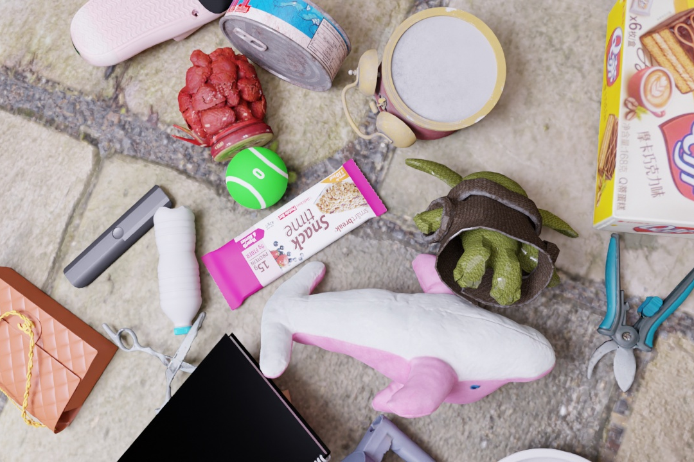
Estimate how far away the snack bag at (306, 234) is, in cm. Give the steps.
Edges: (214, 282), (369, 182)
Physical size ≈ 19.6 cm
Size in pixels = √((369 − 214)² + (282 − 182)²) = 184 px
Focal length ≈ 590 px
Depth = focal length × physical size / size in pixels = 590 × 19.6 / 184 = 62.8 cm
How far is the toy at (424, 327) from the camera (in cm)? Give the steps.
Edges: (258, 363), (551, 344)
Physical size ≈ 27.7 cm
Size in pixels = √((551 − 258)² + (363 − 344)²) = 294 px
Depth = focal length × physical size / size in pixels = 590 × 27.7 / 294 = 55.6 cm
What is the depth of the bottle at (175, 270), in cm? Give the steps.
Edges: (173, 208), (184, 334)
Physical size ≈ 13.6 cm
Size in pixels = √((184 − 173)² + (334 − 208)²) = 126 px
Depth = focal length × physical size / size in pixels = 590 × 13.6 / 126 = 63.7 cm
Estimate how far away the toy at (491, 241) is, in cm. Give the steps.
Edges: (421, 232), (577, 232)
Physical size ≈ 14.1 cm
Size in pixels = 577 − 421 = 156 px
Depth = focal length × physical size / size in pixels = 590 × 14.1 / 156 = 53.3 cm
